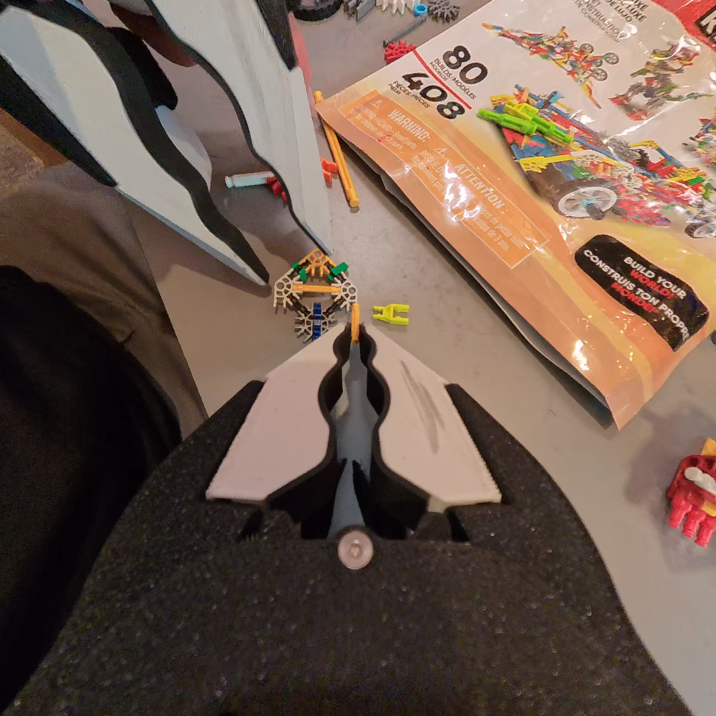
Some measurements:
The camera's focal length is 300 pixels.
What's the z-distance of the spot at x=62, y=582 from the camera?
approximately 14.3 cm
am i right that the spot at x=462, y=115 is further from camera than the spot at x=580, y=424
yep
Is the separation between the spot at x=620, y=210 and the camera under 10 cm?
nope
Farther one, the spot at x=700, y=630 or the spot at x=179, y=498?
the spot at x=700, y=630
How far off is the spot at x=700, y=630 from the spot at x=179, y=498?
approximately 22.1 cm
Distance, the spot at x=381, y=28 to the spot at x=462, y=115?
approximately 9.7 cm
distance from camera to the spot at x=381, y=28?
approximately 21.5 cm
